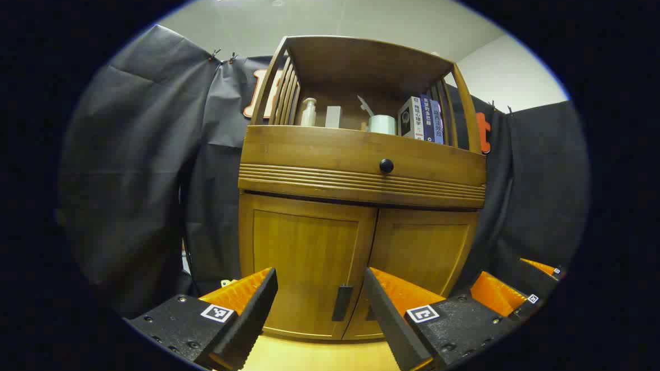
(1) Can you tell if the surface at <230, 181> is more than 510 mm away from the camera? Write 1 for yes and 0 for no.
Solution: 1
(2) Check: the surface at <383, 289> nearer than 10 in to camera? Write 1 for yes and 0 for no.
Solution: 1
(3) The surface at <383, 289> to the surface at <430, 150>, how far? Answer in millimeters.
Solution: About 304 mm apart.
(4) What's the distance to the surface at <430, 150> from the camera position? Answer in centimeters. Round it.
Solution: Looks like 31 cm.
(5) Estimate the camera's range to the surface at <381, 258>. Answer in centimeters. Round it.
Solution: Around 32 cm.
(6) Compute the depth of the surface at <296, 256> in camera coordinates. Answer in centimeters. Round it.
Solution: Close to 32 cm.
